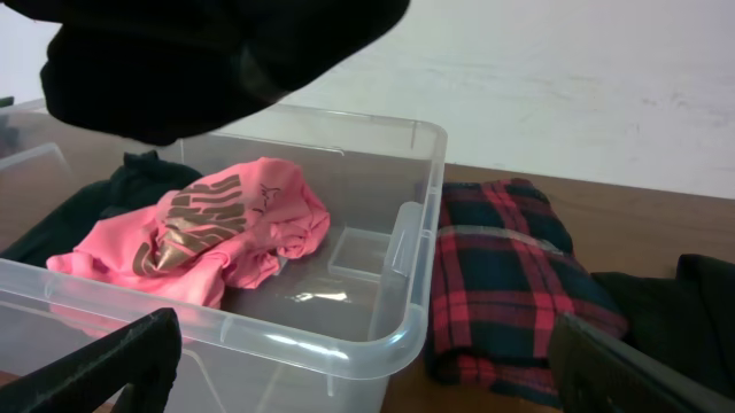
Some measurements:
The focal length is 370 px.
the spot at pixel <318, 114> range from camera: 359 millimetres
camera range to the spot at pixel <679, 298>: 305 millimetres
lens-to-spot at pixel <697, 132> distance: 524 millimetres
depth reading for the spot at pixel <255, 161>: 376 millimetres
Euclidean distance the spot at pixel <395, 339> to the spot at pixel <90, 235>: 271 millimetres
the spot at pixel <94, 213> distance from viewpoint: 347 millimetres
dist the spot at pixel <697, 132> to the spot at pixel <679, 298>: 355 millimetres
